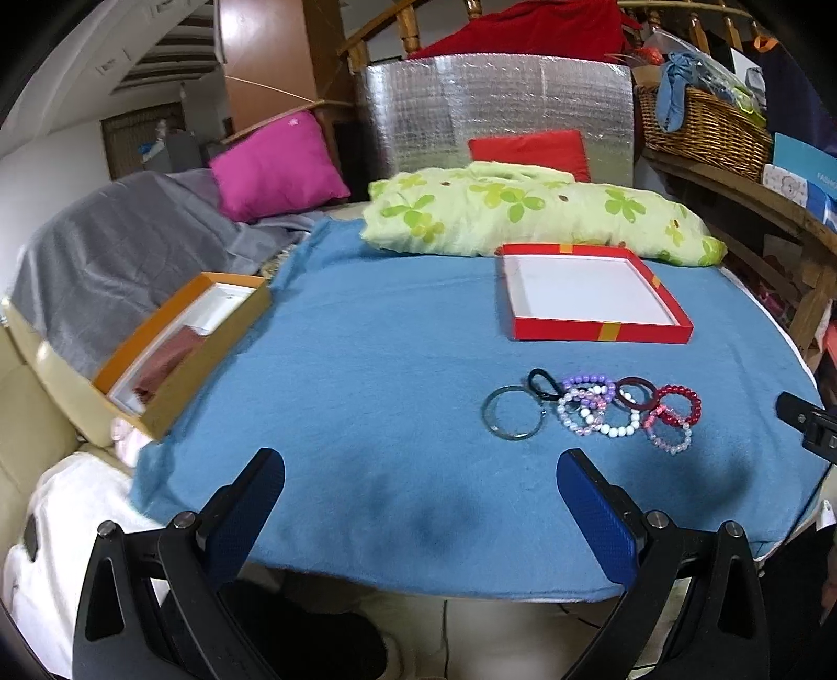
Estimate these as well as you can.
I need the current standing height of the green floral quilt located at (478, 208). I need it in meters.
0.114 m.
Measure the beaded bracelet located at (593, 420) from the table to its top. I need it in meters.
0.029 m.
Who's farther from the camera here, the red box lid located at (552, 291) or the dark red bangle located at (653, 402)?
The red box lid.
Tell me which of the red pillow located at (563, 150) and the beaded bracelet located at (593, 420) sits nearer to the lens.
The beaded bracelet.
